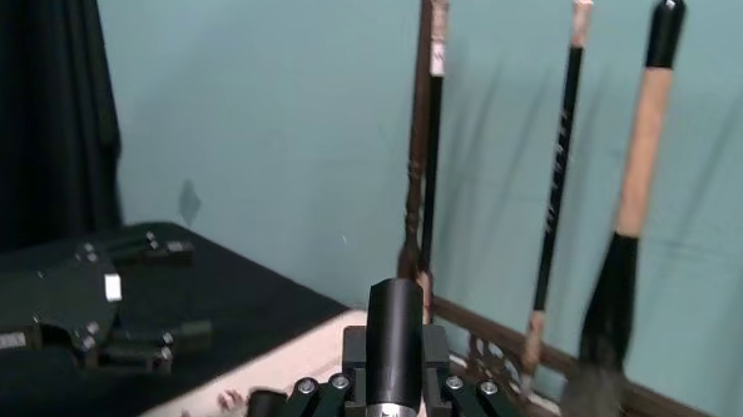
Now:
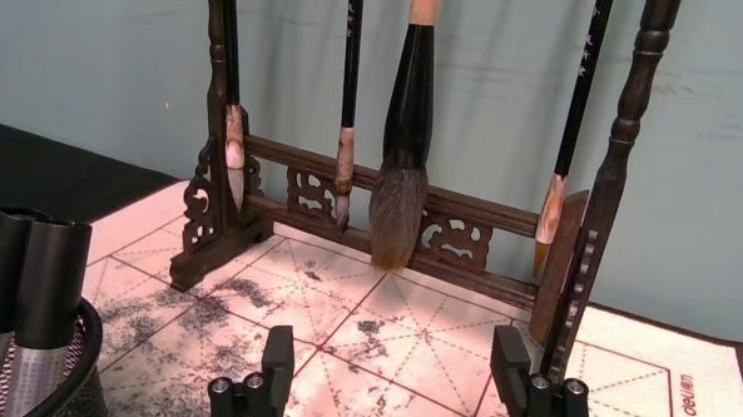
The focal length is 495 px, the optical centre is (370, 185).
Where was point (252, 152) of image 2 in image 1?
[435, 313]
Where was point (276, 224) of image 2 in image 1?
hidden
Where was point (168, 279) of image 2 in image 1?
out of view
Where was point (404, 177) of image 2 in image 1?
[602, 377]
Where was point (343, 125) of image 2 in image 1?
[535, 309]
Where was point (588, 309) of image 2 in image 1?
out of view
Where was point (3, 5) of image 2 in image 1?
[222, 145]
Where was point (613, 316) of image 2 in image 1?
out of view
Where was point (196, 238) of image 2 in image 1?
hidden
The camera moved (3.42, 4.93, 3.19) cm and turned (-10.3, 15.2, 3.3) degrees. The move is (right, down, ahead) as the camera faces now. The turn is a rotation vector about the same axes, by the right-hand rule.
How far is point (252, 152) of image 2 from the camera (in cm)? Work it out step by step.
In image 1: (435, 313)
Lens distortion: small
With the camera's turn undone = (435, 313) rotated by (10.3, -15.2, -3.3) degrees = (307, 221)
Parallax in y = 221 - 152 = 69 px
Pixels from centre = 221 - 185 = 36 px
Depth = (focal length × move down - pixels from centre × move ahead) / parallax = (495 × 4.93 - 36 × 3.19) / 69 = (2440.35 - 114.84) / 69 = 2325.51 / 69 = 33.7 cm
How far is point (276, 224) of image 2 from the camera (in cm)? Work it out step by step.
In image 1: hidden, so can't triangulate
Depth by eye ≈ 43.4 cm
